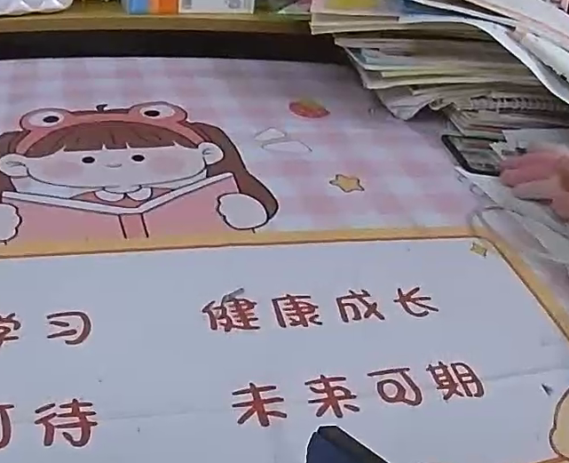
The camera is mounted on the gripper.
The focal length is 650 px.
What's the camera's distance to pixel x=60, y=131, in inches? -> Roughly 20.3 inches.
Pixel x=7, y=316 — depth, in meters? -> Roughly 0.324 meters from the viewpoint.
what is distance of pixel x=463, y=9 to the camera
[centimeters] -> It's 55.9 centimeters away.
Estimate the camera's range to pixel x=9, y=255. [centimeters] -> About 36.8 centimeters from the camera.
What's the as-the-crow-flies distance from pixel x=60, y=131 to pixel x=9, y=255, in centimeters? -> 17.8 centimeters or so.
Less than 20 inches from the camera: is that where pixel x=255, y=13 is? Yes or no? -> no
